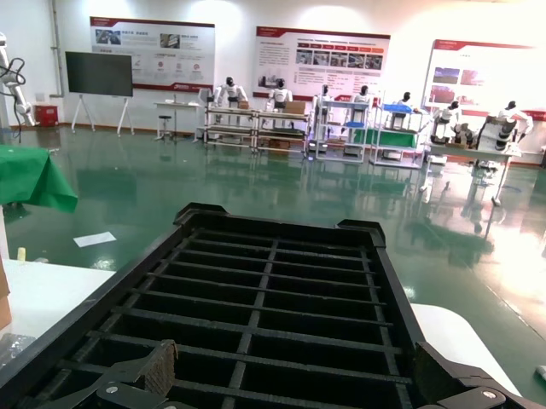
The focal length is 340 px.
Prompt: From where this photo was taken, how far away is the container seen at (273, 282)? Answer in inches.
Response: about 17.4 in

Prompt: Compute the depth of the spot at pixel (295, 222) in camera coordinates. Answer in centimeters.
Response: about 56.9 cm

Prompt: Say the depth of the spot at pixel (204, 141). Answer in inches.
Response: about 261.5 in

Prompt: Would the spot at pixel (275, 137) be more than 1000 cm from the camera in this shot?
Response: no

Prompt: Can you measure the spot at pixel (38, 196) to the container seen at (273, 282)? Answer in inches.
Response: about 73.9 in

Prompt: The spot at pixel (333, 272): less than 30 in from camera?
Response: yes

